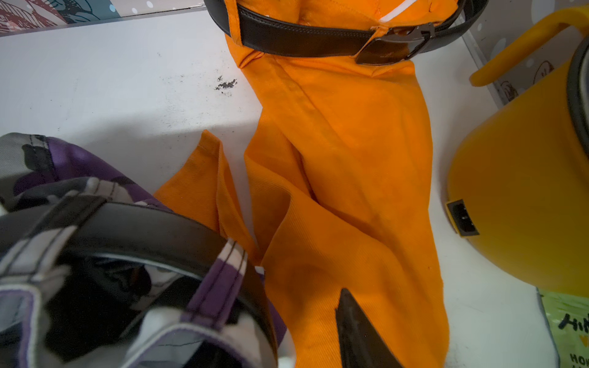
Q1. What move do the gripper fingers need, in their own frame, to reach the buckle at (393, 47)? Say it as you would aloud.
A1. right four inches / up four inches / forward eight inches

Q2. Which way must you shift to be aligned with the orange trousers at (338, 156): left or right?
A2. right

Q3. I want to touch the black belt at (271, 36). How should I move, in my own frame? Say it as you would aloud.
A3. left one inch / up five inches / forward seven inches

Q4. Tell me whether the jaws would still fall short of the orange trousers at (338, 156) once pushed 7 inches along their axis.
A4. no

